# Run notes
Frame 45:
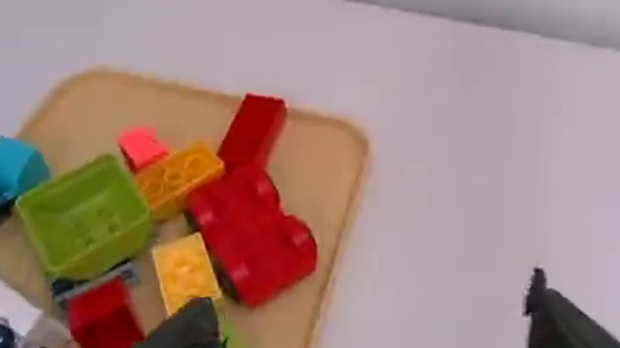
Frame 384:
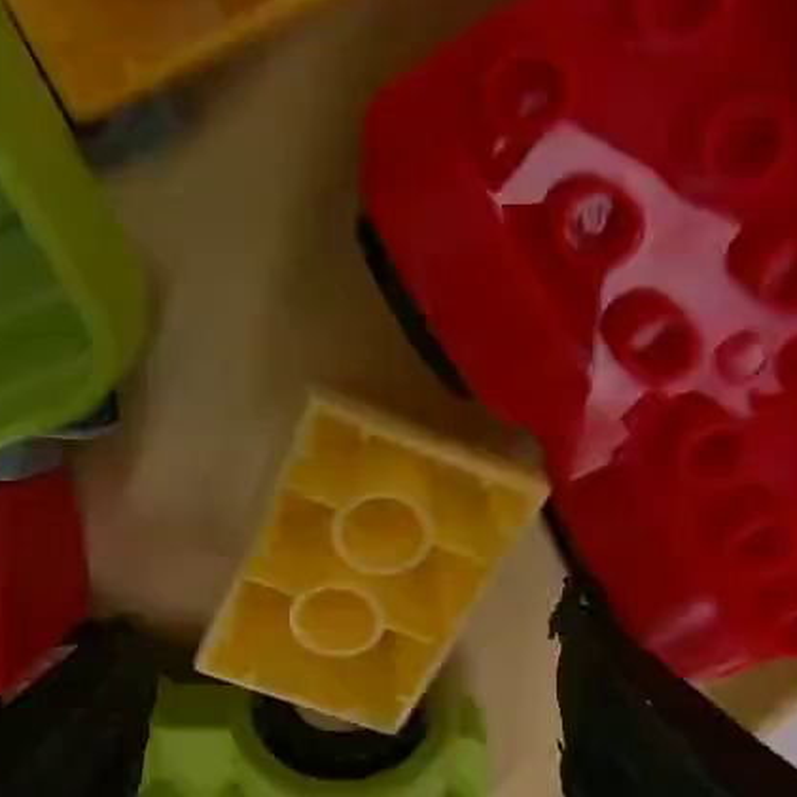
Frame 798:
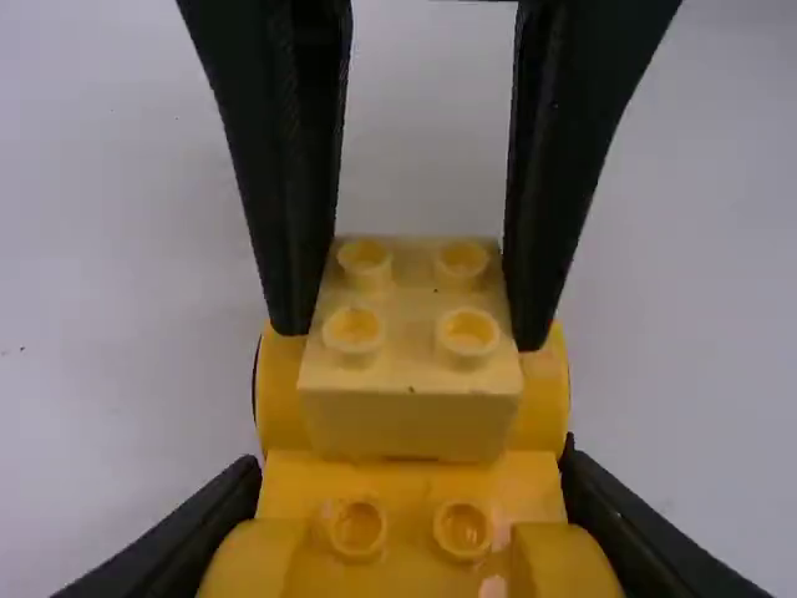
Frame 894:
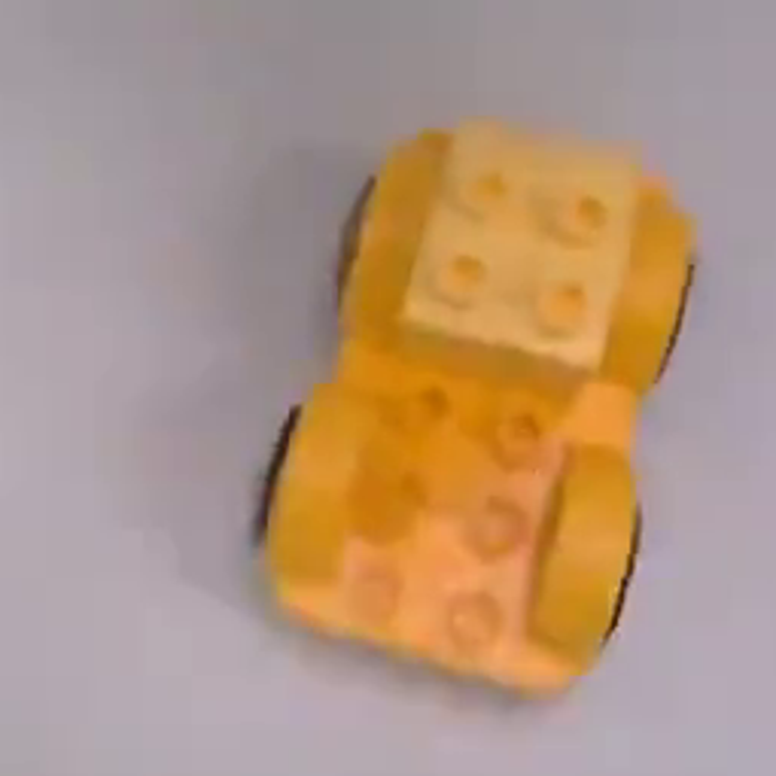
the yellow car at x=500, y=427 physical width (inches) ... 2.0
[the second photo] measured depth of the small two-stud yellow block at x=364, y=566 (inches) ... 3.5
